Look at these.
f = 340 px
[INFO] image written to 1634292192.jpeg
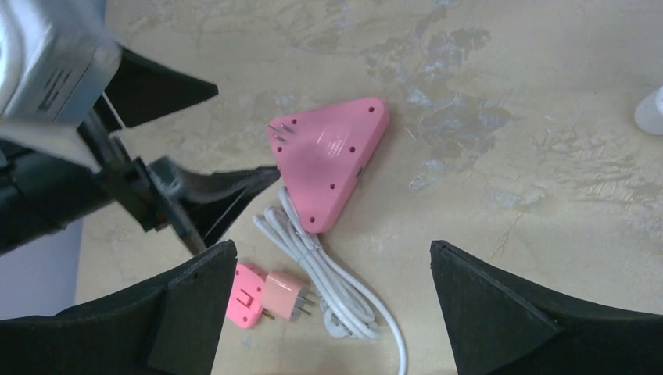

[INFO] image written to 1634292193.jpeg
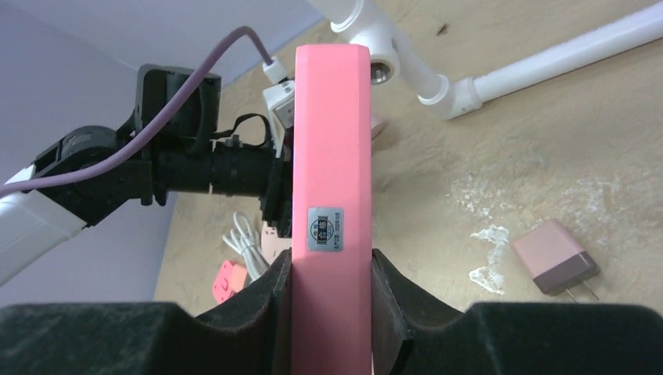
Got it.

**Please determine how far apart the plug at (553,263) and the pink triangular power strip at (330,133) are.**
Roughly 214 millimeters

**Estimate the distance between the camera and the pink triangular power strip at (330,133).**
Roughly 125 millimeters

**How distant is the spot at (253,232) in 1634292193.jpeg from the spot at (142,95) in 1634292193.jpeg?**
Roughly 302 millimeters

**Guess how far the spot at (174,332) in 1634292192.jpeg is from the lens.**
Roughly 90 millimeters

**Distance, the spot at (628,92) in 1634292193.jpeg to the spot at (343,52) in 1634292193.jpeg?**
Roughly 267 millimeters

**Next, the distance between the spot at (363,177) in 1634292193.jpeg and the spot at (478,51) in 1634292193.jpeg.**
Roughly 324 millimeters

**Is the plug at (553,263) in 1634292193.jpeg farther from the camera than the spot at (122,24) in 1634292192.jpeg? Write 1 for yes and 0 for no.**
0

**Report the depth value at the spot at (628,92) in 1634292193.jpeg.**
Roughly 266 millimeters

